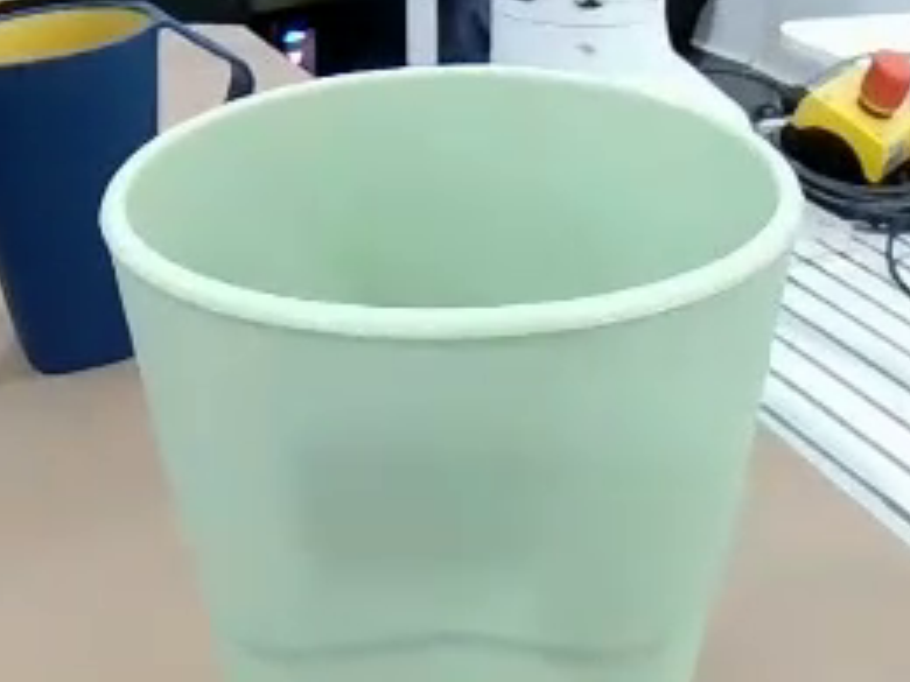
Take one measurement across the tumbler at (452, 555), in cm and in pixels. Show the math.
Physical span ≈ 7.1 cm
Edges: (213, 619), (744, 478)
Apparent span = sqrt((744 - 213)^2 + (619 - 478)^2) = 549 px
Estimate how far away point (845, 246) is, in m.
0.83
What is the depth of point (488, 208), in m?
0.20
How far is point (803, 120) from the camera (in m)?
0.89
